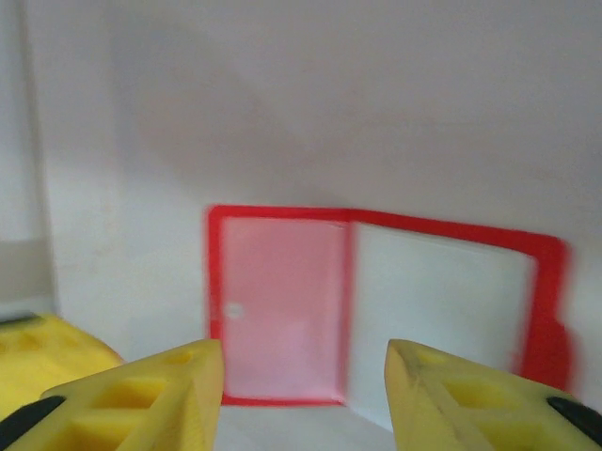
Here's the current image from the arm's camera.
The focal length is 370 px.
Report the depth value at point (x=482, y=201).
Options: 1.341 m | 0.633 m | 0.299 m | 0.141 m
0.141 m
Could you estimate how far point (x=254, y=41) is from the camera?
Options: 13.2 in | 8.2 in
8.2 in
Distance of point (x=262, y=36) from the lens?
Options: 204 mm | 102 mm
204 mm
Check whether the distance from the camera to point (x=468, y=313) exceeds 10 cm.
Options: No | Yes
Yes
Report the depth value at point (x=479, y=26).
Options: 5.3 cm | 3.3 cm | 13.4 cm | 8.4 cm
13.4 cm
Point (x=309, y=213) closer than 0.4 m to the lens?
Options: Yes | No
Yes
